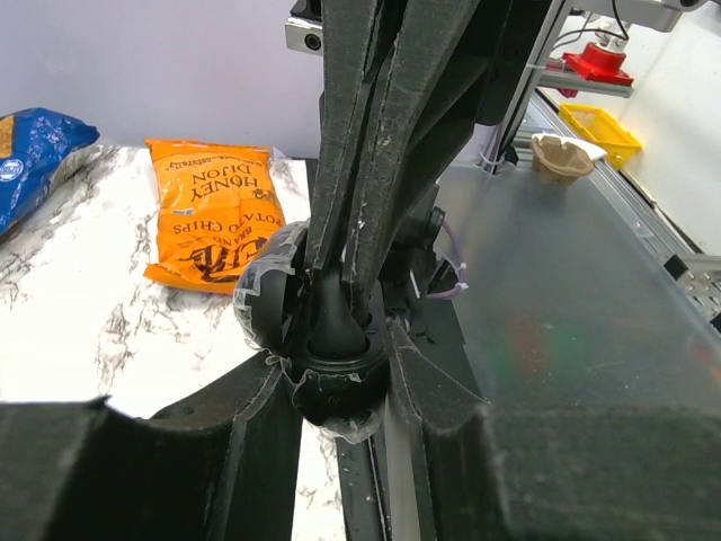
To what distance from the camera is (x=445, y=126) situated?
0.136 m

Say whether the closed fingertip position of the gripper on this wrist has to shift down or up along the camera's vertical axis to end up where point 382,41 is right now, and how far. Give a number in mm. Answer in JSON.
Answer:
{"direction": "up", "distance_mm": 67}

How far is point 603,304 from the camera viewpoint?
589 mm

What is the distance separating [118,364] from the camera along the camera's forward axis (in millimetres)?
404

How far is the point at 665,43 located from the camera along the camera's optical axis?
2.050 metres

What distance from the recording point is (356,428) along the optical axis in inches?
4.01

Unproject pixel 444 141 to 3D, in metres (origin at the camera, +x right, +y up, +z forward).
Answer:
(0.025, 0.041, 0.135)

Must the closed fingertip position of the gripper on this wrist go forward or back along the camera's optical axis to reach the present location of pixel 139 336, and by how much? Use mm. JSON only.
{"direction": "forward", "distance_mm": 279}

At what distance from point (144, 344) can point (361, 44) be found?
411 millimetres

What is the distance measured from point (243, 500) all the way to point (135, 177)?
2.047ft

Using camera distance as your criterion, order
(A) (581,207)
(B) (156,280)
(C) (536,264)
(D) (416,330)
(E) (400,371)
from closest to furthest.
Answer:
1. (E) (400,371)
2. (B) (156,280)
3. (D) (416,330)
4. (C) (536,264)
5. (A) (581,207)

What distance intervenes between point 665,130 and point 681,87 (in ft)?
0.609

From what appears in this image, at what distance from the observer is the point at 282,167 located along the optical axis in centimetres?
67.3

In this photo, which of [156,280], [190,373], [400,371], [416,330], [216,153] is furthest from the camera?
[216,153]

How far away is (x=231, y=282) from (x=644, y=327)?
1.717 ft

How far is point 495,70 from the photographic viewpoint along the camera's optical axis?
0.430 ft

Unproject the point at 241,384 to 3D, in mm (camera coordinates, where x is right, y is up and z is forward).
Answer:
(-25, -22, 90)

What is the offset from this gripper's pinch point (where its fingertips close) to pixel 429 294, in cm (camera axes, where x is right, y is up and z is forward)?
(8.7, -0.4, 39.1)

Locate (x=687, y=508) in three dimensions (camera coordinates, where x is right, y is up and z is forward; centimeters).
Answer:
(2.3, -1.6, 3.0)

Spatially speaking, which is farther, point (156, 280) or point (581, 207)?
point (581, 207)

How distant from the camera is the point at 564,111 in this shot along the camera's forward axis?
2.589m

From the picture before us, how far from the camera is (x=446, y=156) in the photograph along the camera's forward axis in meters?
0.135

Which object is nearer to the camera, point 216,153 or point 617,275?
point 216,153

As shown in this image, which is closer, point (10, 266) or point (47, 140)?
point (10, 266)

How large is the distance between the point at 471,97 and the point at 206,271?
0.391 metres

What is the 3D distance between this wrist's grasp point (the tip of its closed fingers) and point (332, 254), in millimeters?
54

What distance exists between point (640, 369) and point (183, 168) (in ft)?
2.012
